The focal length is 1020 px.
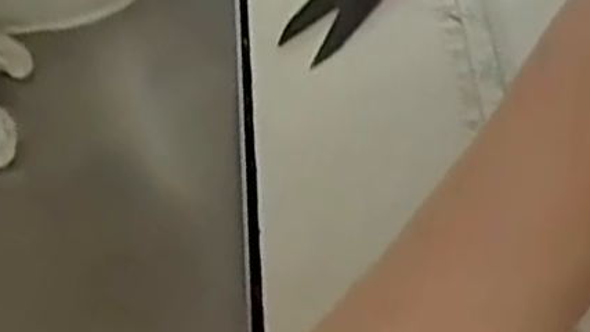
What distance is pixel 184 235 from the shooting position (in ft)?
1.52

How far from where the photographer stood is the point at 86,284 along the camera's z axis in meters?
0.48

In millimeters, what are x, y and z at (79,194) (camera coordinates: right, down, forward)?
(-94, 12, 458)

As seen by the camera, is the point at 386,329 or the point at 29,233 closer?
the point at 386,329

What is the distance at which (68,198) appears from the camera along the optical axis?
0.46 meters

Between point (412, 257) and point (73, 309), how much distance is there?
285mm

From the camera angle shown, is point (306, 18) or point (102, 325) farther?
point (102, 325)

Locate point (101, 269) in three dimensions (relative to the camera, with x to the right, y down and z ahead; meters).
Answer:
(-0.087, 0.046, 0.473)

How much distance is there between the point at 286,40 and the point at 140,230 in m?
0.15

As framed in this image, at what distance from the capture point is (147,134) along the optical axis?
44.0cm

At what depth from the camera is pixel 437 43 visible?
35.2 centimetres

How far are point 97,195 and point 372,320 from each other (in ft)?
0.86

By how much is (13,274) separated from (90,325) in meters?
0.04

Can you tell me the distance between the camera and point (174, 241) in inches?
18.34

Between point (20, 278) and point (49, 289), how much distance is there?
1.4cm

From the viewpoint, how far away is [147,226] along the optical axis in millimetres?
464

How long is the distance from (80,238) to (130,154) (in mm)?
49

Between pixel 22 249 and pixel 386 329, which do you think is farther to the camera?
pixel 22 249

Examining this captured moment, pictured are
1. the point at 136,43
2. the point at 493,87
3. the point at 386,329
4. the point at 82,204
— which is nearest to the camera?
the point at 386,329

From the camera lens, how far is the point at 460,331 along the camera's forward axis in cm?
20.9

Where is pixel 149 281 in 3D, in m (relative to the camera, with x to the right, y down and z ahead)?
(-0.065, 0.052, 0.475)

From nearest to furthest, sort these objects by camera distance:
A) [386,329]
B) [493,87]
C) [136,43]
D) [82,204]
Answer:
[386,329] → [493,87] → [136,43] → [82,204]

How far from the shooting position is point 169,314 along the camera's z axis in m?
0.48
